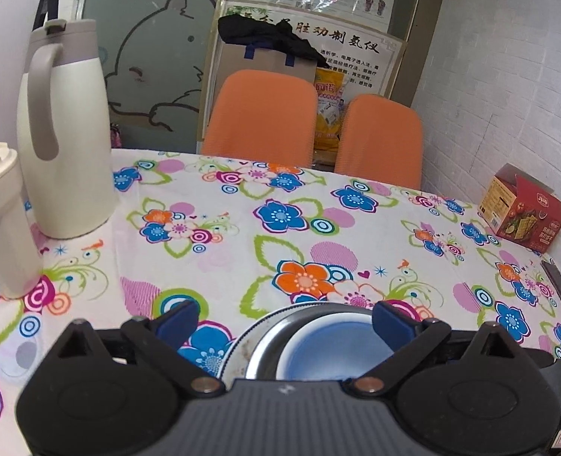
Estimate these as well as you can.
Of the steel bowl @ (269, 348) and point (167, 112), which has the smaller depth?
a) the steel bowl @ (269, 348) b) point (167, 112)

a

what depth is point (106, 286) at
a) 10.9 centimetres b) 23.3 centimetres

b

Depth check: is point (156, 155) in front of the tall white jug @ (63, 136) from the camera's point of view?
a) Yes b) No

b

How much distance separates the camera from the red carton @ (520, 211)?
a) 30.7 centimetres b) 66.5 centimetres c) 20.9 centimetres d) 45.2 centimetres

d

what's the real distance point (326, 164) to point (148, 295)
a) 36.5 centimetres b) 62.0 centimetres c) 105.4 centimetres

c

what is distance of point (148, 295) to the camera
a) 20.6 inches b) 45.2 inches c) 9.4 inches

c

